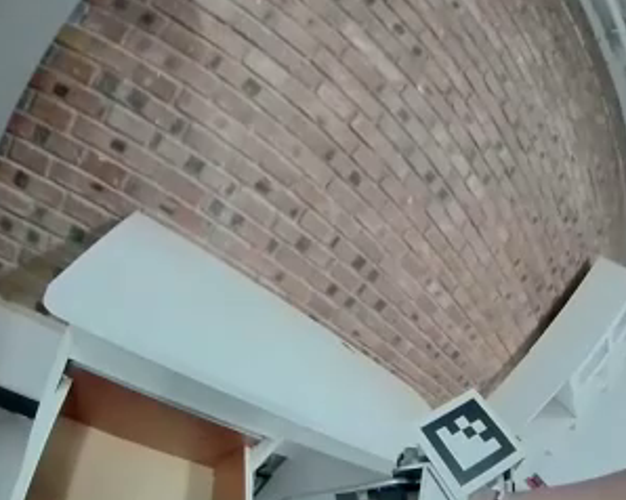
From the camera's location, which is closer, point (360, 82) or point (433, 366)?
point (360, 82)

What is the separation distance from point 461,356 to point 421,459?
1.36 metres

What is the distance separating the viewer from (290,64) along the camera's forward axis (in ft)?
2.67

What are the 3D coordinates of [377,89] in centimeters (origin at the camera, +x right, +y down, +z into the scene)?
(18.3, -45.1, 91.4)

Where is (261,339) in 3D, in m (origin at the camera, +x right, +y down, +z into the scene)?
(-0.082, 0.142, 0.496)

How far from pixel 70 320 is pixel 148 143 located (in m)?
0.63

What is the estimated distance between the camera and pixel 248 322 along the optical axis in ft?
1.73

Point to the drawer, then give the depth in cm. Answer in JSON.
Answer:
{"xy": [91, 473], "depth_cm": 28.3}

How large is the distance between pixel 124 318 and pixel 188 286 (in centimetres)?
21.9

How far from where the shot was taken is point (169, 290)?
41.3cm

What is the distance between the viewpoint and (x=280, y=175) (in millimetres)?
874

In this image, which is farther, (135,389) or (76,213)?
(76,213)

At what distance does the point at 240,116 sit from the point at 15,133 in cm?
54.5

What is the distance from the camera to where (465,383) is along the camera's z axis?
1458 mm

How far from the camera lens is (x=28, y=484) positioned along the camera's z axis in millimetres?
168

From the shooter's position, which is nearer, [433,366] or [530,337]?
[433,366]

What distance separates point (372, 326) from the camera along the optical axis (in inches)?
44.35

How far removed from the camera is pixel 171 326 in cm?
31.8
